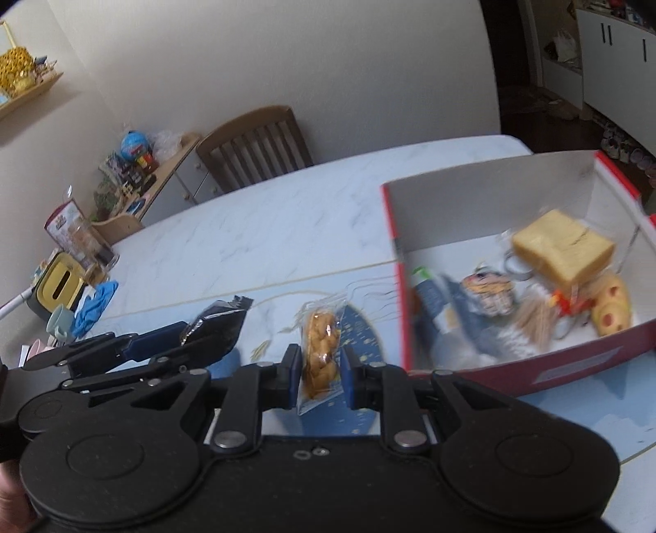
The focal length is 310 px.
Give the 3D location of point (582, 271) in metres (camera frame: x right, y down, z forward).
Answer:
(0.221, -0.008, 0.188)

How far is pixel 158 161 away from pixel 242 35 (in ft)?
2.030

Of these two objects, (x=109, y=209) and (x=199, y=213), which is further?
(x=109, y=209)

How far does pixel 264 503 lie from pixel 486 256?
34.6 centimetres

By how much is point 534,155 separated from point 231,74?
3.679 ft

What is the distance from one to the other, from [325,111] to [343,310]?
1006 mm

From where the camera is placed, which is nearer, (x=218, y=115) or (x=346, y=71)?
(x=346, y=71)

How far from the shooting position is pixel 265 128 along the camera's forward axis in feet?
3.547

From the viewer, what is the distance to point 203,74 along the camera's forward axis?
0.930m

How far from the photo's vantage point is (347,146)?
1.185 m

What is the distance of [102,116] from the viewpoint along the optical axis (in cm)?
94.7

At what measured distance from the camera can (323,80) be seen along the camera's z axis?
3.185 ft

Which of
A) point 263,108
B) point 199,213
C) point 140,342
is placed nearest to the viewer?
point 140,342

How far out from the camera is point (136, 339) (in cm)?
18.6

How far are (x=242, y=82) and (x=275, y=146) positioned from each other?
0.302 m

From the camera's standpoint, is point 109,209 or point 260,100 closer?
point 109,209

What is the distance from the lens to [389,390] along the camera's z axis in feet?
0.261

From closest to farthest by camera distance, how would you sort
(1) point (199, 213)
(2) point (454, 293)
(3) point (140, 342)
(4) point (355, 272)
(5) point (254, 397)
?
(5) point (254, 397) < (3) point (140, 342) < (2) point (454, 293) < (4) point (355, 272) < (1) point (199, 213)

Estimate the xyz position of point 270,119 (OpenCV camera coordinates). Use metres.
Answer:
(-0.191, -0.604, 1.018)

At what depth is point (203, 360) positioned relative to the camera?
182 mm

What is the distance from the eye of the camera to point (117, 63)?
821 millimetres

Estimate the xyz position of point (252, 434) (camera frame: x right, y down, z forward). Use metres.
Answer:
(-0.015, 0.033, 0.058)

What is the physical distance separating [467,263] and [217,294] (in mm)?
354
